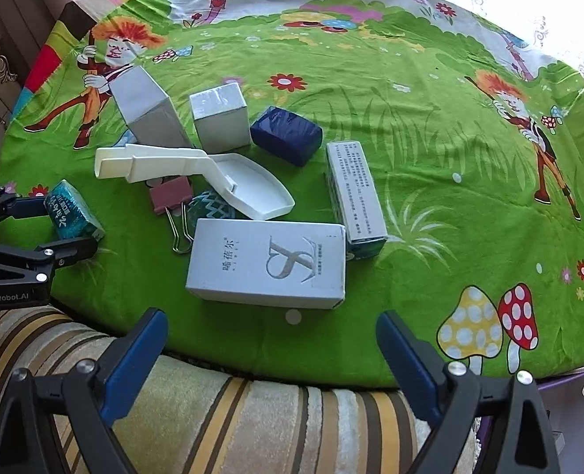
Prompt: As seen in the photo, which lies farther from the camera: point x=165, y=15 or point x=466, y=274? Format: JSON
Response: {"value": "point x=165, y=15"}

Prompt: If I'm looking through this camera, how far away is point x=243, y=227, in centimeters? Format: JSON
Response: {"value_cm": 14.6}

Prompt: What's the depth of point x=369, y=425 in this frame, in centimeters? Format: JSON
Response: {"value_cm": 11.1}

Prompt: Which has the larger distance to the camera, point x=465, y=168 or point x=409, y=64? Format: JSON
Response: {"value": "point x=409, y=64"}

